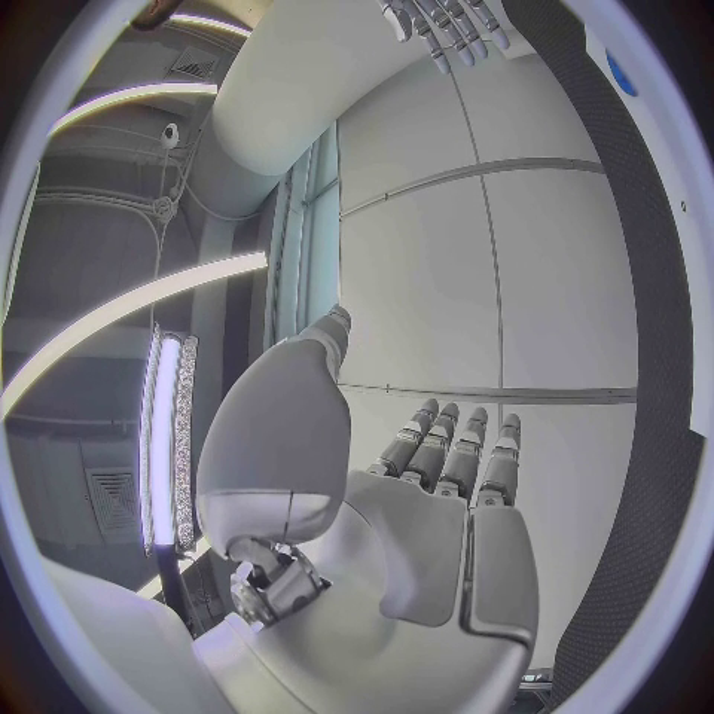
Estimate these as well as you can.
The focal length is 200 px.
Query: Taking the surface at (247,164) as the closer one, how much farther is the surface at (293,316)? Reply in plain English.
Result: That's about 0.980 m.
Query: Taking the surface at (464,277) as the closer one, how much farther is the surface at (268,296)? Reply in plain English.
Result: That's about 0.863 m.
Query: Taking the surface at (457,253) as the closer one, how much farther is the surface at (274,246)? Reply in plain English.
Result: That's about 0.823 m.
